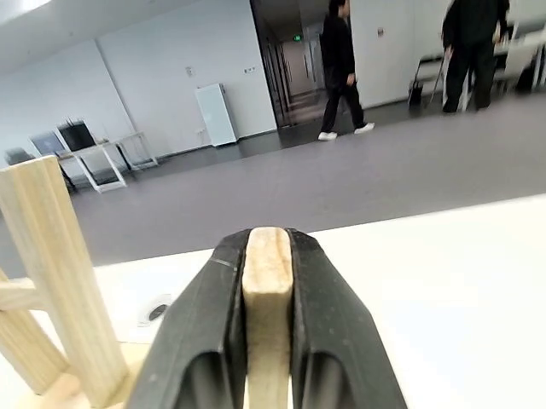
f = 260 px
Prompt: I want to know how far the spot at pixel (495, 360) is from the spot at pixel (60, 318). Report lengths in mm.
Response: Approximately 339 mm

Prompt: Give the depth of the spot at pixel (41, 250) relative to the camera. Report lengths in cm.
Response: Approximately 16.9 cm

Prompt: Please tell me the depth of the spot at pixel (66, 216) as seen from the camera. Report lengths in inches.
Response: Approximately 7.2 in

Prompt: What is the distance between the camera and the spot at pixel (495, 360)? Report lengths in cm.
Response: Approximately 20.5 cm

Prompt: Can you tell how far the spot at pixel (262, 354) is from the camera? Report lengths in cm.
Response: Approximately 7.2 cm

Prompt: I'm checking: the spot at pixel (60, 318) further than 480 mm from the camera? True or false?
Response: False

